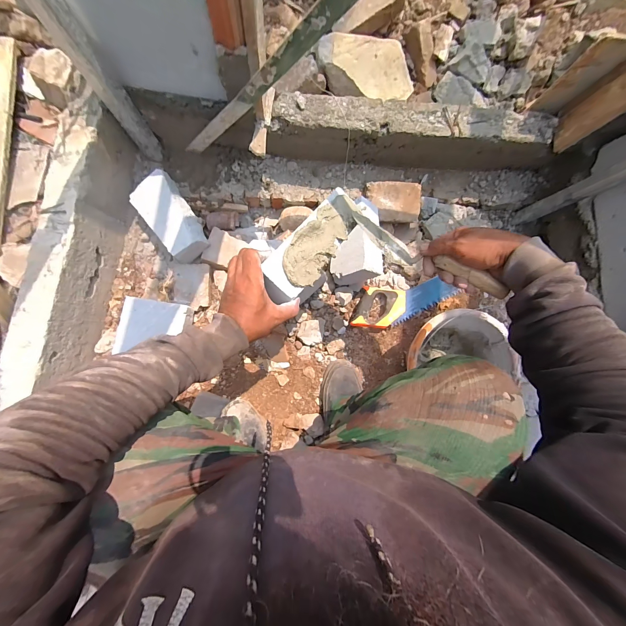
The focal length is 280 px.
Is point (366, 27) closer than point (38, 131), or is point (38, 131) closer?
point (366, 27)

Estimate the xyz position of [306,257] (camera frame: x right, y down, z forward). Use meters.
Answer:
(-0.012, -0.093, 0.468)

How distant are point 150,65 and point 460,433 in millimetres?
814

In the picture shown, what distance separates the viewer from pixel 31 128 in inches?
35.19

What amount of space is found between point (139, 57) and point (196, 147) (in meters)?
0.197

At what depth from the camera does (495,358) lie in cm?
67.4

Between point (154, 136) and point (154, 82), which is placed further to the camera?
point (154, 136)

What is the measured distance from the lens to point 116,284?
740 millimetres

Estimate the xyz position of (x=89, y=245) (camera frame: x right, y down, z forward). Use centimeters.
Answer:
(-50.9, -15.4, 63.8)

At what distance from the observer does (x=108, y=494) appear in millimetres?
328

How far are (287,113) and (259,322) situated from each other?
0.532 meters

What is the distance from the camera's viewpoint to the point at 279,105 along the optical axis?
0.650 m

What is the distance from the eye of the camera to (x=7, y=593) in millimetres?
174

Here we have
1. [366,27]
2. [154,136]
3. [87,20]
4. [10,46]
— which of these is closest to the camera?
[87,20]

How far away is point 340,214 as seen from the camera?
1.713 ft

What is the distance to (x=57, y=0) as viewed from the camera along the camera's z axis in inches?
15.97

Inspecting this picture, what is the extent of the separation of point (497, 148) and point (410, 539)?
0.880 m

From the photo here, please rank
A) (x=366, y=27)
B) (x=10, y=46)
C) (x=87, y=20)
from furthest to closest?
(x=10, y=46) → (x=366, y=27) → (x=87, y=20)

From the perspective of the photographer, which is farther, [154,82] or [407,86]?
[407,86]

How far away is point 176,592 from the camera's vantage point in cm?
18.9

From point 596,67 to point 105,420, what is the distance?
1.087 m

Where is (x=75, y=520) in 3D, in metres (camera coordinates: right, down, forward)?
(-0.202, 0.176, 0.238)

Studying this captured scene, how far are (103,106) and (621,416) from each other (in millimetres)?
991
